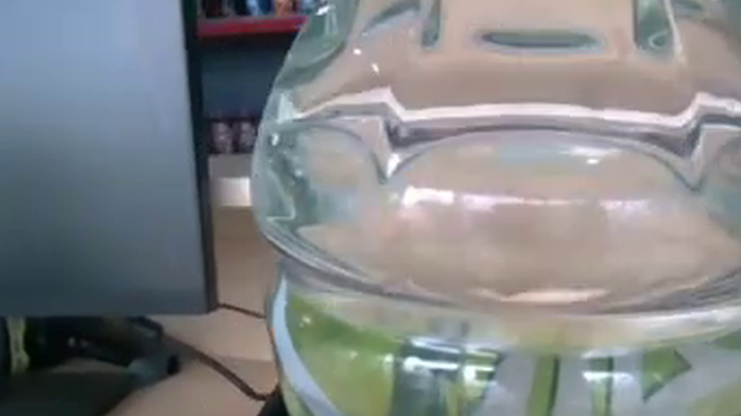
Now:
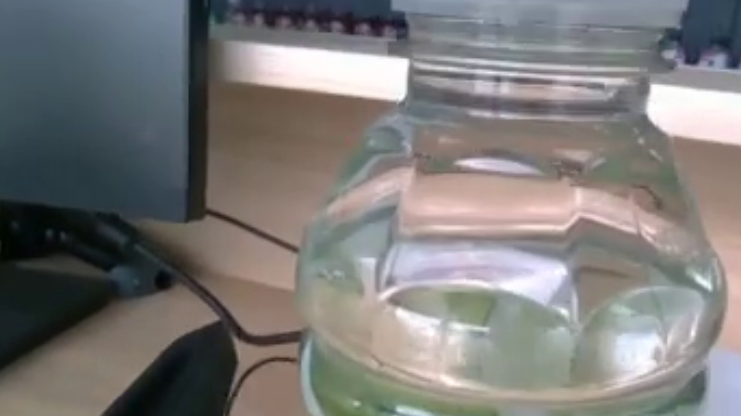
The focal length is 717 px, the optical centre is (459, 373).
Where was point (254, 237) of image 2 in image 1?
[247, 319]
